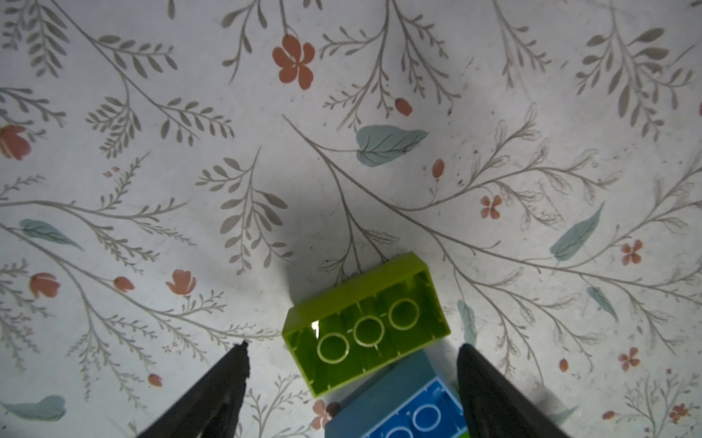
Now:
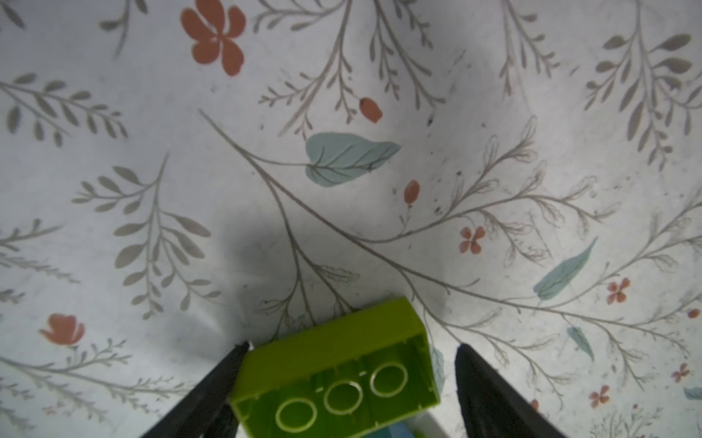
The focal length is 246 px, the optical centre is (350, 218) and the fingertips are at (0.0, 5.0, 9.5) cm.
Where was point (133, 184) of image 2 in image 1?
[236, 170]
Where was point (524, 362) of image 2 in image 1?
[549, 321]
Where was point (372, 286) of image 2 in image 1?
[409, 247]
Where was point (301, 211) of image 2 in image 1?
[353, 187]
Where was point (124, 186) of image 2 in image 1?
[230, 172]
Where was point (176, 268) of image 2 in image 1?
[261, 233]
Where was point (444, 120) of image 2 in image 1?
[461, 111]
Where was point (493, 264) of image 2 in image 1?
[511, 228]
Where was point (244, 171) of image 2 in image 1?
[312, 157]
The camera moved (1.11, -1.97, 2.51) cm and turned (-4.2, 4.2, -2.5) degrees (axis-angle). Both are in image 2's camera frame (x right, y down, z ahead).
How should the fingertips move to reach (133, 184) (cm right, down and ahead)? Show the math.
Same point in image 1: (236, 170)
Lens distortion: small
Without the rotation = (236, 170) rotated by (4.2, -4.2, 2.5) degrees = (214, 143)
Disparity in x = 214 - 133 = 81 px
Pixels from centre = 214 - 350 = -136 px
Depth = (focal length * move right - pixels from centre * move ahead) / disparity = (246 * 1.11 - (-136) * 2.51) / 81 = (273.06 - (-341.36)) / 81 = 614.42 / 81 = 7.6 cm
Right of the camera = (x - centre x) * depth / focal length = (133 - 350) * 7.6 / 246 = -6.7 cm
Down from the camera = (y - centre y) * depth / focal length = (184 - 218) * 7.6 / 246 = -1.1 cm
From the fingertips = (right, down, depth) - fingertips = (-6.7, -1.1, 7.6) - (0.0, 5.0, 9.5) = (-6.7, -6.1, -1.9) cm
Would the fingertips close on that exact spot? no
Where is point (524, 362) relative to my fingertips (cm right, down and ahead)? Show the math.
Same point in image 1: (549, 321)
Lens distortion: small
Without the rotation = (549, 321) rotated by (4.2, -4.2, 2.5) degrees = (512, 303)
Disparity in y = 303 - 362 = -59 px
Pixels from centre = 303 - 218 = 85 px
Depth = (focal length * move down - pixels from centre * move ahead) / disparity = (246 * (-1.97) - 85 * 2.51) / (-59) = (-484.62 - 213.35) / (-59) = -697.97 / (-59) = 11.8 cm
Right of the camera ≈ 8.4 cm
Down from the camera ≈ 6.5 cm
From the fingertips = (right, down, depth) - fingertips = (8.4, 6.5, 11.8) - (0.0, 5.0, 9.5) = (8.4, 1.5, 2.3) cm
Would the fingertips close on that exact spot? no
